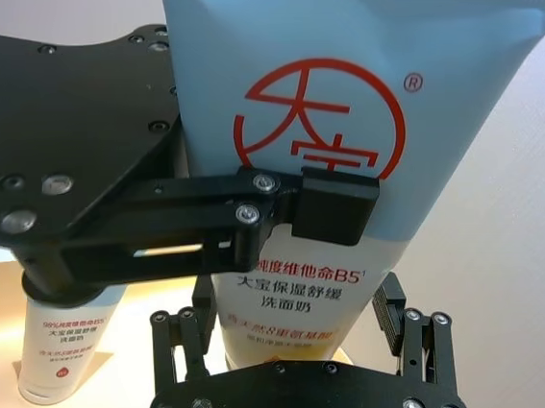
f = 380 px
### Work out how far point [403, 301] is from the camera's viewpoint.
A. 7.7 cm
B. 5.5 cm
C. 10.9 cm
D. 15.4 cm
D.

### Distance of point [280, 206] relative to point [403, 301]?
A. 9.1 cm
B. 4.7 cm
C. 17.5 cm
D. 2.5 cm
A.

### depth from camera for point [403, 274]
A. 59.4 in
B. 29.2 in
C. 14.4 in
C.

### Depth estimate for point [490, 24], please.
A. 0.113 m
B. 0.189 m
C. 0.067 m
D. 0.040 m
C.

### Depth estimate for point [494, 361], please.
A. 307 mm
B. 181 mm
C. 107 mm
A.

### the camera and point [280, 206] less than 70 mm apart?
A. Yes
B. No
B.

